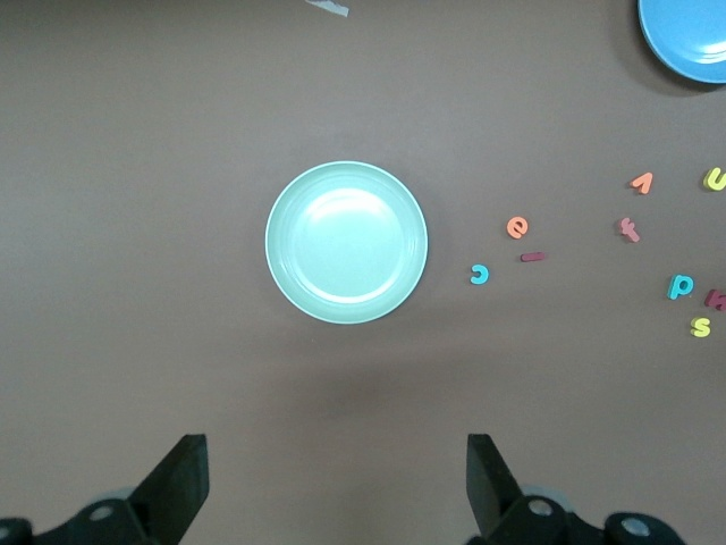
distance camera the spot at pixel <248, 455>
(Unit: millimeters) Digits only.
593
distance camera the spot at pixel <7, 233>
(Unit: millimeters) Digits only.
565
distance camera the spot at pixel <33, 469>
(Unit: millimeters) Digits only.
602
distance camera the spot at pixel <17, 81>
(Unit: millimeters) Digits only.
543
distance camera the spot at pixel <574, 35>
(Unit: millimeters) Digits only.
525
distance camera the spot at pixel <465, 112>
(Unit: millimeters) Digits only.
538
